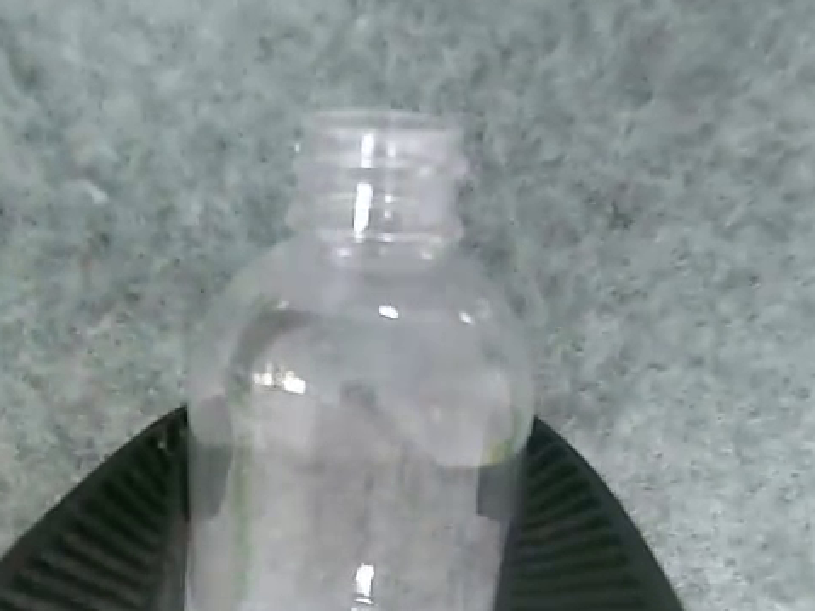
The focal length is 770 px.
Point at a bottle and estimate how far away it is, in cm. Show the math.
Location: (361, 376)
Edges: (189, 407), (531, 412)
Size in the image = √((531 - 189)² + (412 - 407)²) = 342 px
Physical size ≈ 5.4 cm
Depth = focal length × physical size / size in the image = 770 × 5.4 / 342 = 12.2 cm
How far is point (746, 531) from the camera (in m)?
0.156
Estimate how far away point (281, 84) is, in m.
0.119
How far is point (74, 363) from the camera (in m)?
0.131
